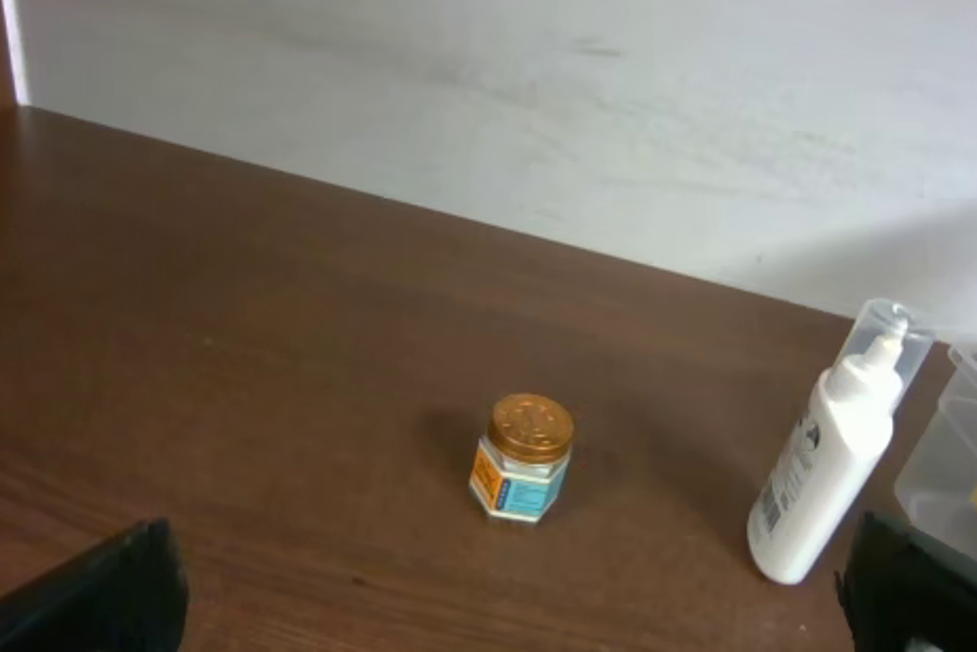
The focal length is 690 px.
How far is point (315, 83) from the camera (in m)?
0.603
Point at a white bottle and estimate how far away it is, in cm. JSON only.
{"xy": [845, 427], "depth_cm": 28.1}
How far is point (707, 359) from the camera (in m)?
0.498
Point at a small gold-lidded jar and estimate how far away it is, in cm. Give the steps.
Location: (522, 463)
Edges: (505, 517), (539, 397)
Size in pixels = sqrt((539 - 505)**2 + (517 - 397)**2) = 125 px
Real size ~ 5.7 cm
Depth = focal length * real size / size in pixels = 690 * 5.7 / 125 = 31.5 cm
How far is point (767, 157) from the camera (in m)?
0.569
